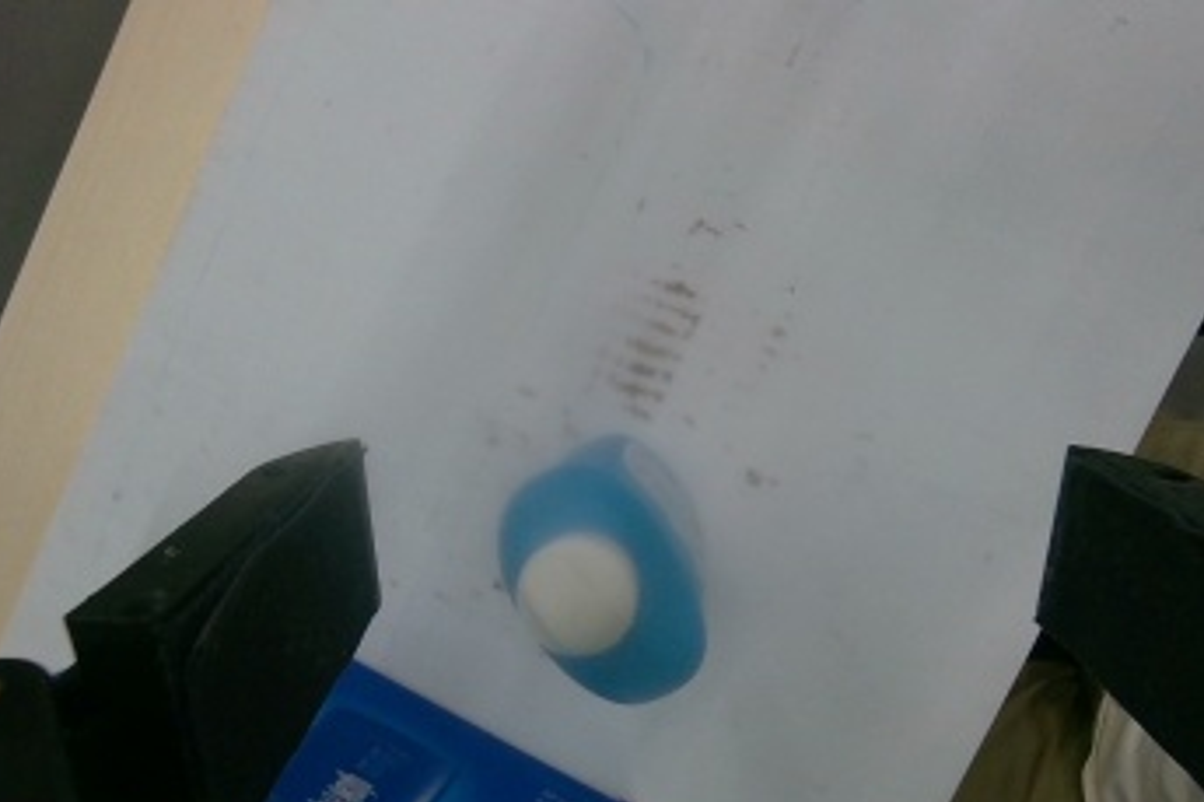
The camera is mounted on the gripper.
Would the white cap at [575, 583] go between two walls 2 cm apart? Write 1 for yes and 0 for no.
Answer: 0
Please estimate how far the white cap at [575, 583] lies from the blue bottle at [596, 523]. Roughly is fine.
Answer: Approximately 2 cm.
